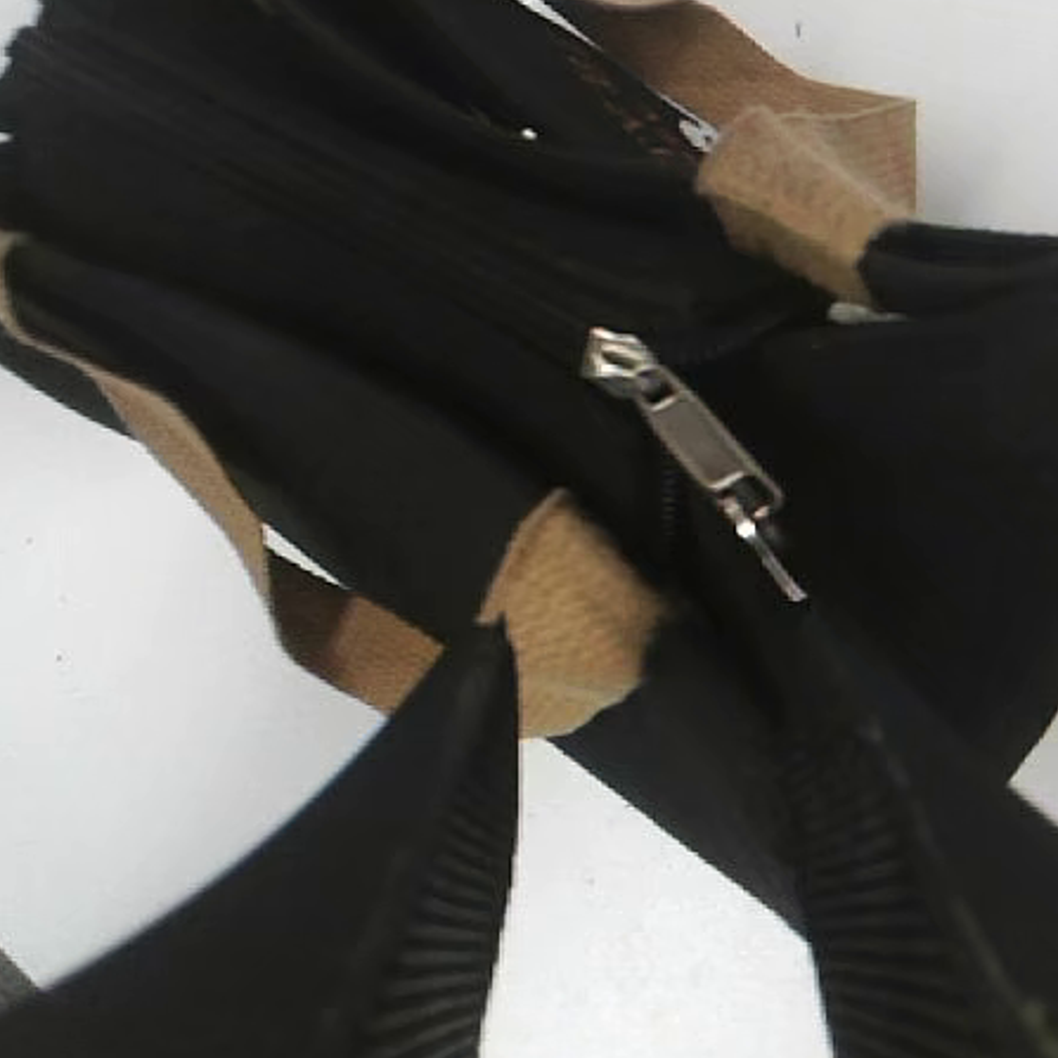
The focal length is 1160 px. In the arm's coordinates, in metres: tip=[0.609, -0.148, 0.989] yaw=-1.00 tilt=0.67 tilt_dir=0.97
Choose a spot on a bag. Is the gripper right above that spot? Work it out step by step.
Bag: at (569, 325)
Where the gripper would land: (727, 708)
Error right in the picture ~ -0.017 m
Error up in the picture ~ 0.050 m
Picture right, in the arm's axes = (cos(yaw), sin(yaw)) = (cos(-1.00), sin(-1.00)) = (0.540, -0.841)
Picture up, in the arm's axes = (-sin(yaw), cos(yaw)) = (0.841, 0.540)
Move = error right * picture right + error up * picture up = -0.017 * (0.540, -0.841) + 0.050 * (0.841, 0.540) = (0.033, 0.041) m
Goal = tip + move = (0.609, -0.148) + (0.033, 0.041) = (0.642, -0.107) m
Length of the move = sqrt(0.033**2 + 0.041**2) = 0.053 m
Lined up (within 0.02 m)? 0.053 >= 0.02, so no
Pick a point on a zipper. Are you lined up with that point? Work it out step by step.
Zipper: at (621, 363)
Where the gripper would land: (727, 708)
Error right in the picture ~ -0.010 m
Error up in the picture ~ 0.044 m
Picture right, in the arm's axes = (cos(yaw), sin(yaw)) = (cos(-1.00), sin(-1.00)) = (0.540, -0.841)
Picture up, in the arm's axes = (-sin(yaw), cos(yaw)) = (0.841, 0.540)
Move = error right * picture right + error up * picture up = -0.010 * (0.540, -0.841) + 0.044 * (0.841, 0.540) = (0.032, 0.032) m
Goal = tip + move = (0.609, -0.148) + (0.032, 0.032) = (0.641, -0.116) m
Length of the move = sqrt(0.032**2 + 0.032**2) = 0.045 m
Lined up (within 0.02 m)? 0.045 >= 0.02, so no
